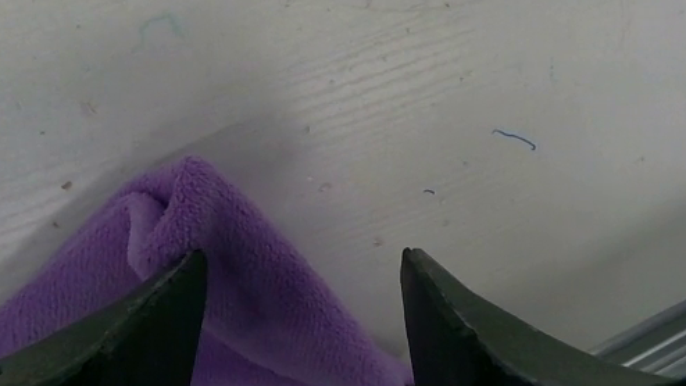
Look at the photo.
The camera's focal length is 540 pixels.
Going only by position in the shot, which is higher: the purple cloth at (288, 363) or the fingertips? The fingertips.
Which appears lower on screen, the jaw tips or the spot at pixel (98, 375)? The spot at pixel (98, 375).
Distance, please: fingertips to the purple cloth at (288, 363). ~2.0 in.
